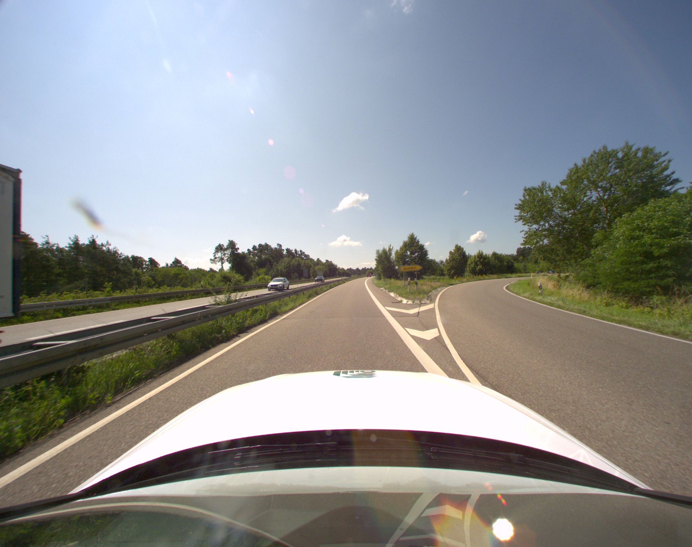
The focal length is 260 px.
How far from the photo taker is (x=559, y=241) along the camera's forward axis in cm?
3508

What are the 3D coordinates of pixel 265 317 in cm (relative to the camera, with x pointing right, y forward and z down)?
(-309, 939, 162)

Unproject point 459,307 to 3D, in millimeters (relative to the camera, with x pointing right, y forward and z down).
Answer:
(4798, 11449, 1560)

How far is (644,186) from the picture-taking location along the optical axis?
25.9 m

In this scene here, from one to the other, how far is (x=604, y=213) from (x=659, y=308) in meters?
25.1

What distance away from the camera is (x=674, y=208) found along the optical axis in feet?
47.4

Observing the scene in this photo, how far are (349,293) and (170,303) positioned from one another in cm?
1293

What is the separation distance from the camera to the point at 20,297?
546 centimetres

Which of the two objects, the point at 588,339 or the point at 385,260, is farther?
the point at 385,260

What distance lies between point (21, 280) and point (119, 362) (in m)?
3.91

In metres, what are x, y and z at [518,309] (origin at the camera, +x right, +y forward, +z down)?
(6.85, 10.60, 1.54)

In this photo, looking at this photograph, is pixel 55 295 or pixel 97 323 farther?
pixel 97 323

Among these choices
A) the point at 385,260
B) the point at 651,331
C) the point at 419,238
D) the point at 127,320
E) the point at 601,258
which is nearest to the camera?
the point at 651,331

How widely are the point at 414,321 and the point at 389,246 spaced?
37.6m

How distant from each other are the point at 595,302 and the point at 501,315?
6992mm

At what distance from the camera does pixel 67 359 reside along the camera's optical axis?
10.7 ft

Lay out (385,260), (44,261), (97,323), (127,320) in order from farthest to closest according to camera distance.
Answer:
1. (385,260)
2. (127,320)
3. (97,323)
4. (44,261)

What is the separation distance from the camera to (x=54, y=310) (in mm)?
6101

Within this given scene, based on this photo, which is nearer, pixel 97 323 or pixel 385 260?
pixel 97 323

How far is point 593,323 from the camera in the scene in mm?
7807

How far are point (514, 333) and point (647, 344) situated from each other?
239cm

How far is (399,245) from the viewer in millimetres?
35246

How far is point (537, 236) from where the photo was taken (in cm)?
3277
